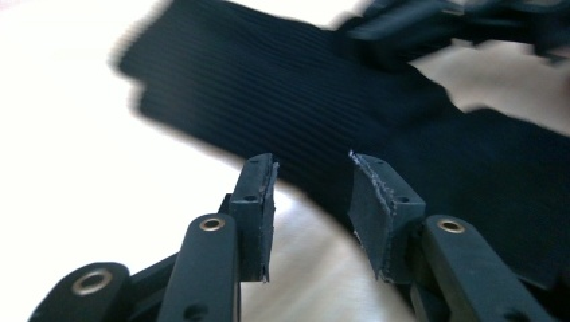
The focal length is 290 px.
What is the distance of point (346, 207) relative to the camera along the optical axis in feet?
0.353

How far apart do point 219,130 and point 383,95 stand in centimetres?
8.0

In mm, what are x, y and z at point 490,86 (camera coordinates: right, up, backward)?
(112, 41, -159)

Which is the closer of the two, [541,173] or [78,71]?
[541,173]

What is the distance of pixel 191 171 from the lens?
5.08 inches

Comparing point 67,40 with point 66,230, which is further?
point 67,40

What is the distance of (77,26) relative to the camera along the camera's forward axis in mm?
170

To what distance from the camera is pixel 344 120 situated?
13.0 centimetres

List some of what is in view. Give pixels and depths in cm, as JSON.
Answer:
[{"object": "sock", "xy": [303, 101], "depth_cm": 13.2}]

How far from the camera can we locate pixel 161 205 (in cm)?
12.1

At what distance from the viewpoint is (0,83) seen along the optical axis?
0.148m

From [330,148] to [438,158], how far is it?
48 mm

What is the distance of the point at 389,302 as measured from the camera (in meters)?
0.105

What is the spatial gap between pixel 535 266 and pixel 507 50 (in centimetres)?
13.6

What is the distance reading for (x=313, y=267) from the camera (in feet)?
0.366

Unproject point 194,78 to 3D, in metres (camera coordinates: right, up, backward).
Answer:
(-0.043, 0.040, -0.139)

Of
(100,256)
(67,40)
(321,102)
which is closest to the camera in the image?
(100,256)

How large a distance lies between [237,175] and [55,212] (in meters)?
0.076
